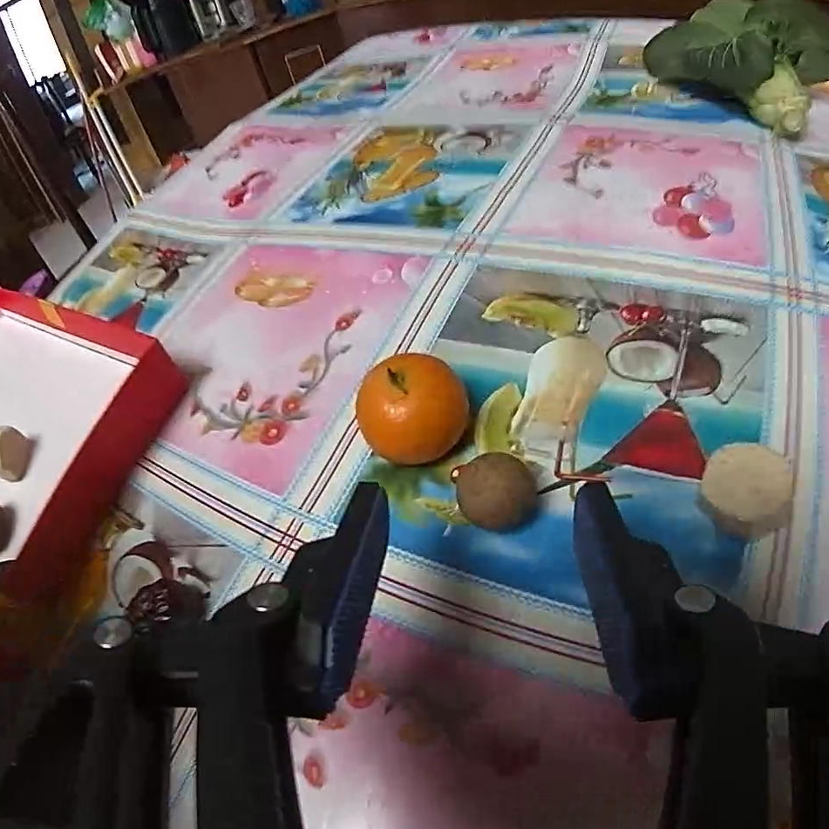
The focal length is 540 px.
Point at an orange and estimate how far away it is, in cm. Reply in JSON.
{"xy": [411, 409], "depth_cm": 15.2}
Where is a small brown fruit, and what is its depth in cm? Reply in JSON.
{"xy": [495, 492], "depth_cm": 13.8}
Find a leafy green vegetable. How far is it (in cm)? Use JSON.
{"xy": [745, 42], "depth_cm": 26.0}
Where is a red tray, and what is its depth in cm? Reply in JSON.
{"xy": [50, 400], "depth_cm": 21.6}
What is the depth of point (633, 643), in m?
0.067
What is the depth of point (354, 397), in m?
0.195
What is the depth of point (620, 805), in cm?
9.2
